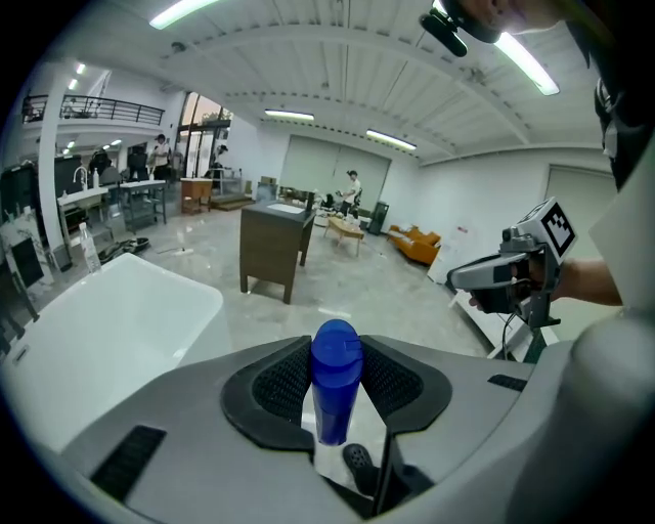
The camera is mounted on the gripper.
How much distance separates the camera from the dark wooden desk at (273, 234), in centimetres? 107.2
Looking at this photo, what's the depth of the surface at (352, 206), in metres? 4.159
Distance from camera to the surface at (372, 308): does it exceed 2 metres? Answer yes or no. no
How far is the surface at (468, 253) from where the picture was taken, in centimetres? 232.5
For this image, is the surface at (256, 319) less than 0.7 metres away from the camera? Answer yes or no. no
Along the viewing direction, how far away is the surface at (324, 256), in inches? 98.2
